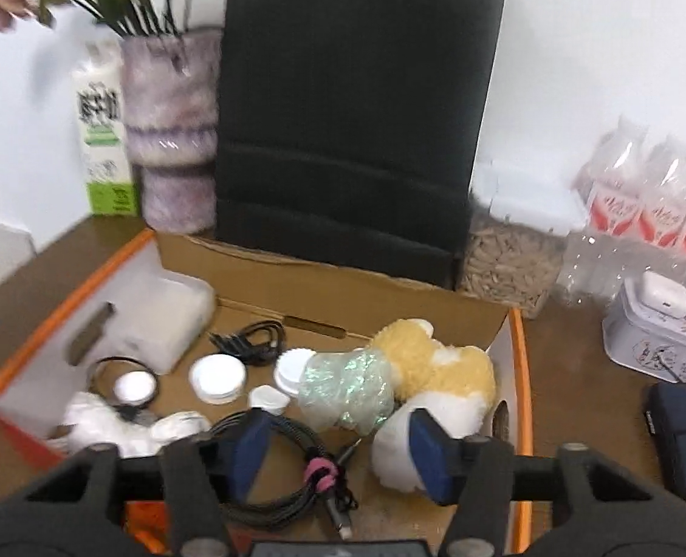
[request] From the camera, how far is the spot at pixel (375,214)?
A. 7.1 centimetres
B. 23.6 centimetres
C. 13.0 centimetres
D. 42.8 centimetres
[reply] D
[request] How far away does the spot at pixel (438,47) sit from the point where this was shot?
A. 32.6 centimetres
B. 70.0 centimetres
[reply] A
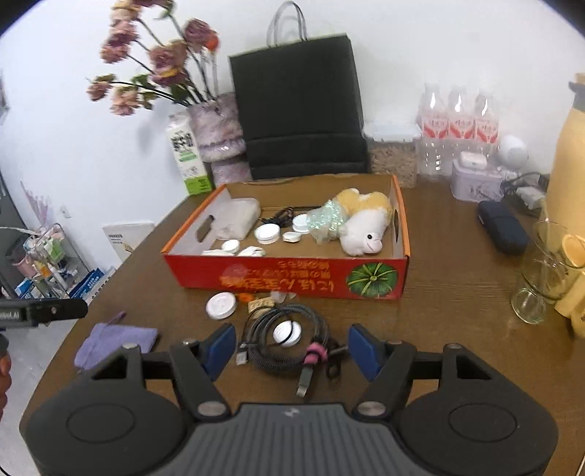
[request] From the camera, how far is the spot at pixel (273,154)?
A. 84.9 centimetres
B. 55.3 centimetres
[reply] B
[request] How far away does the spot at pixel (314,244) sit from the point where this was shot?
A. 42.7 centimetres
B. 27.9 centimetres
[reply] A
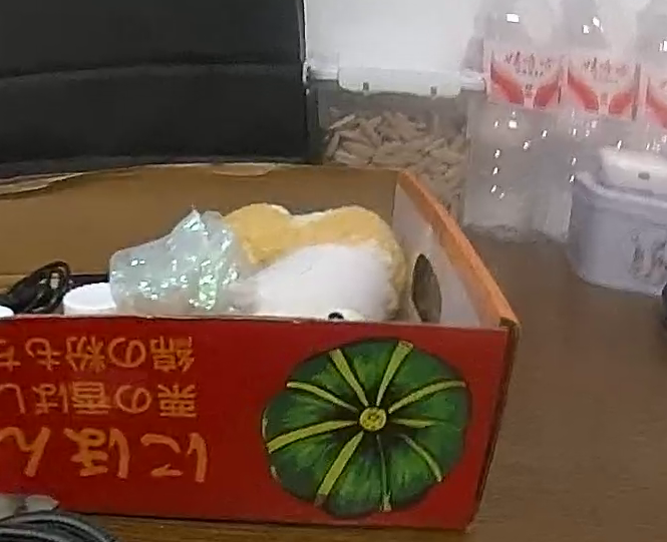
[request] From the camera, how far is the spot at pixel (545,149)?
A. 118.2 centimetres
B. 54.0 centimetres
[reply] B
[request] How far away does the spot at pixel (664,156) sit from the point where this was shot?
A. 113.8 centimetres
B. 53.6 centimetres
[reply] B
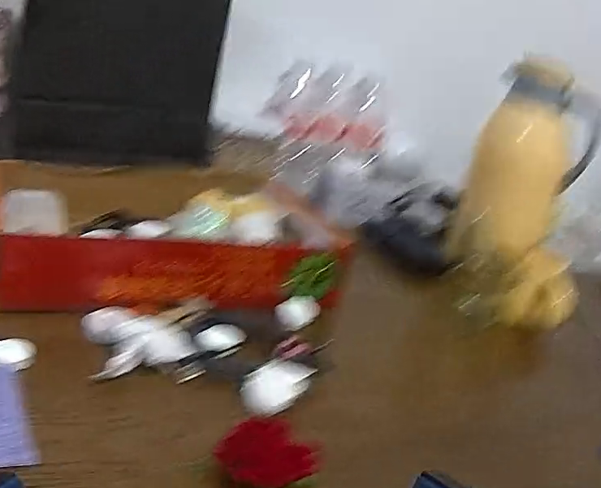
[request] From the camera, how far is the spot at pixel (491,95)?
A. 203.5 centimetres
B. 57.2 centimetres
C. 107.9 centimetres
[reply] C
[request] How far away does the spot at pixel (130,282) sit from the point where this was shot?
A. 49.1 centimetres
B. 25.8 centimetres
C. 13.5 centimetres
[reply] A
